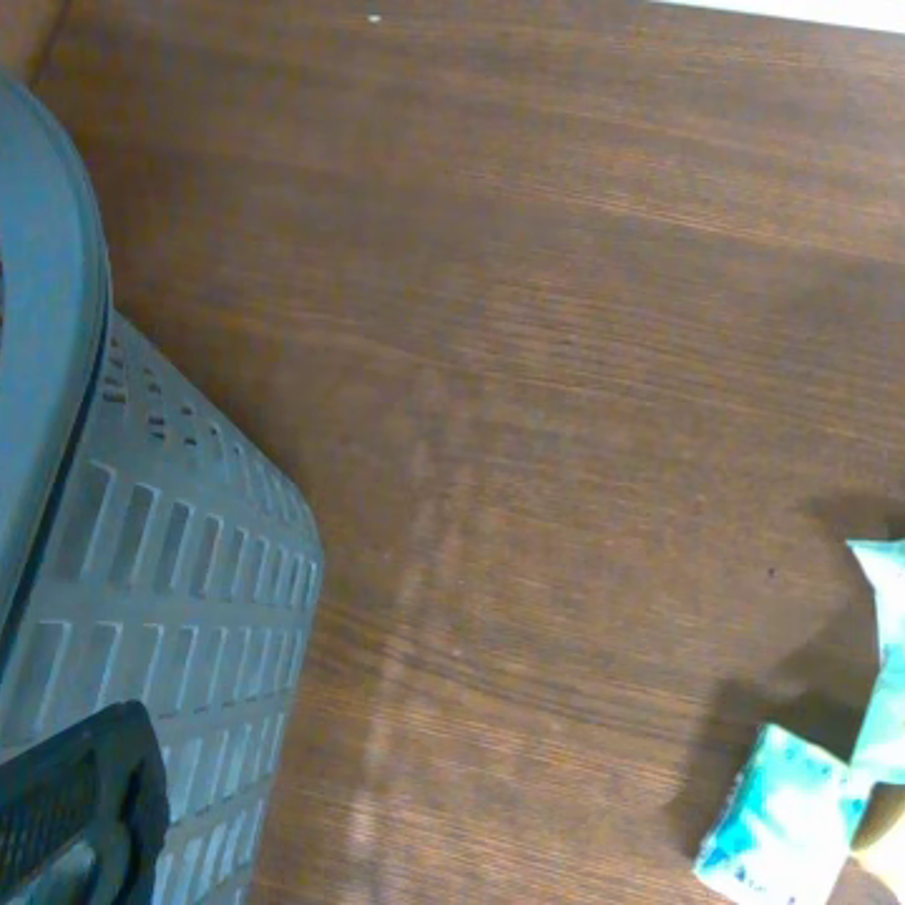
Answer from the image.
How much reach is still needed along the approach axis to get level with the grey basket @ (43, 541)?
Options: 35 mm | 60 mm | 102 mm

60 mm

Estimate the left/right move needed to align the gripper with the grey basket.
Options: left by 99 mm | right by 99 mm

left by 99 mm

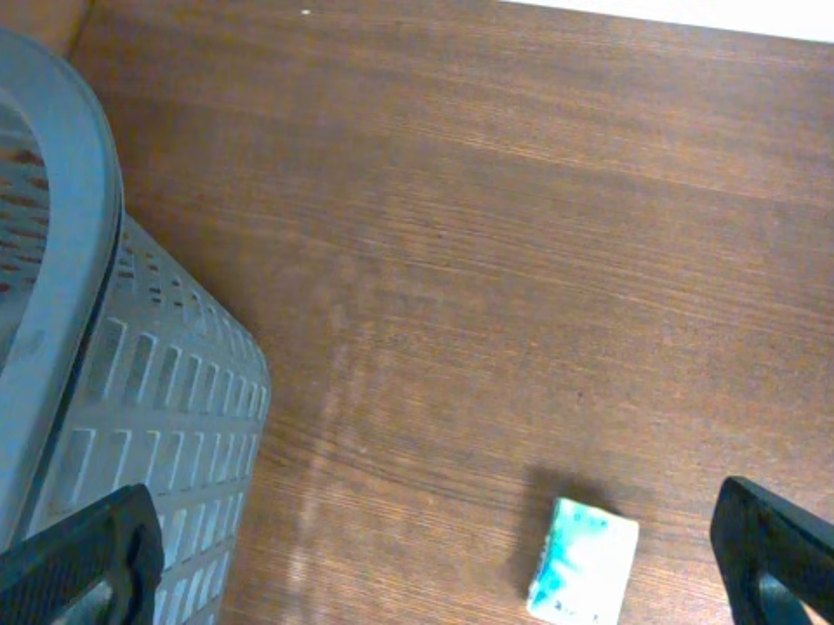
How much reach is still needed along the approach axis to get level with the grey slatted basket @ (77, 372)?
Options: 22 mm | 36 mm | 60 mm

60 mm

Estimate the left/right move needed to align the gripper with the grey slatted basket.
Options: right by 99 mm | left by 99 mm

left by 99 mm

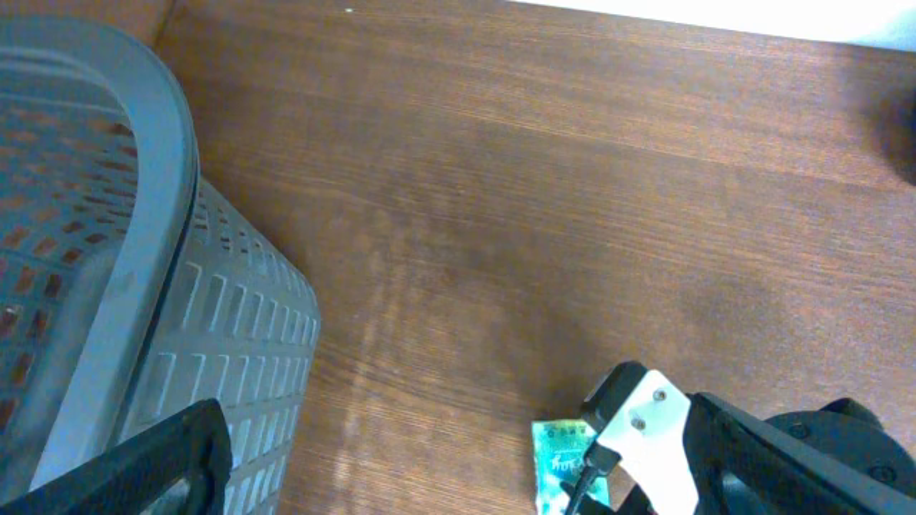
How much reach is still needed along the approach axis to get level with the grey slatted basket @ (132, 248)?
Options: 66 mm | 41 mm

66 mm

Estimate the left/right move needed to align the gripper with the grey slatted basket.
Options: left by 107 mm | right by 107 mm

left by 107 mm

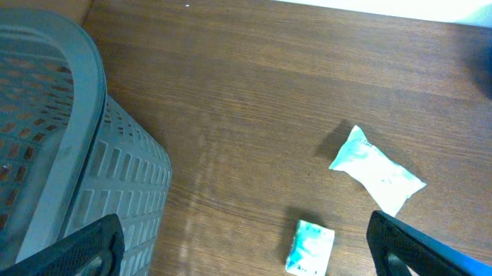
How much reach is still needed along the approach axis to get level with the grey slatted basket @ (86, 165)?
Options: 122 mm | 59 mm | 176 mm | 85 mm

59 mm

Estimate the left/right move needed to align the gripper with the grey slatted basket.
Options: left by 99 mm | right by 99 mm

left by 99 mm

